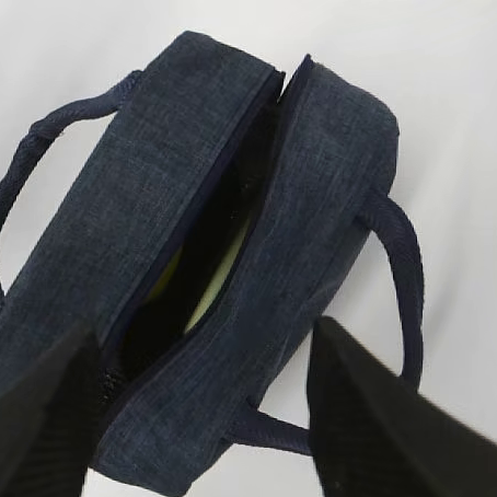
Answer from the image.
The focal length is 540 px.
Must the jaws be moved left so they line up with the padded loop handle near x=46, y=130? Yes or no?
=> yes
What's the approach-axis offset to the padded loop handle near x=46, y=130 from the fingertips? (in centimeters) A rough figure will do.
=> 21 centimeters
